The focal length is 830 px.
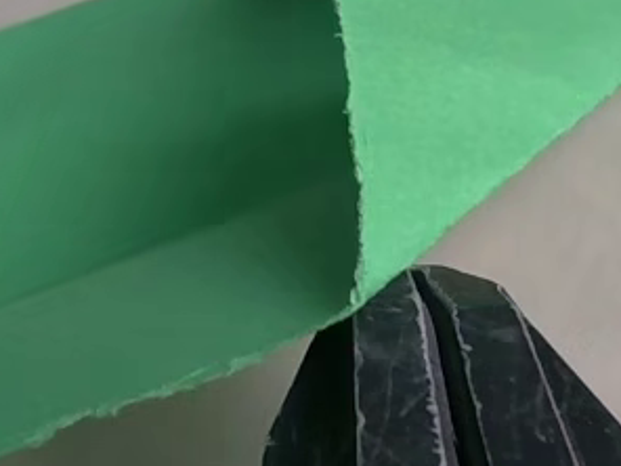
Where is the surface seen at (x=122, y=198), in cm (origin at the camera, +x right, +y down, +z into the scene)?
(-3.1, -0.6, 13.9)

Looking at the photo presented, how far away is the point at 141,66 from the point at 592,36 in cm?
8.2

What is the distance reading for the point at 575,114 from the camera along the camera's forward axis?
0.390 feet

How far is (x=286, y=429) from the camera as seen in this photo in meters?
0.069

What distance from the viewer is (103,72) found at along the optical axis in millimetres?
158

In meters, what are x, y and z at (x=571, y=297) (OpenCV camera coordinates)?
(0.039, 0.010, 0.121)

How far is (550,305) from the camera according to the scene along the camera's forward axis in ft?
0.398

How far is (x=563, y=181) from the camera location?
13.1 centimetres

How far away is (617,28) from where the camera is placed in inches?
5.32

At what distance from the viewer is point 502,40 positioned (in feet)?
0.410

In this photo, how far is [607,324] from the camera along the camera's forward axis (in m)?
0.119

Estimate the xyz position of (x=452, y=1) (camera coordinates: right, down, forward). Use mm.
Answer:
(23, -37, 130)

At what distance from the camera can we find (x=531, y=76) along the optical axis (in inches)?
4.75

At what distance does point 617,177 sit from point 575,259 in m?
0.017
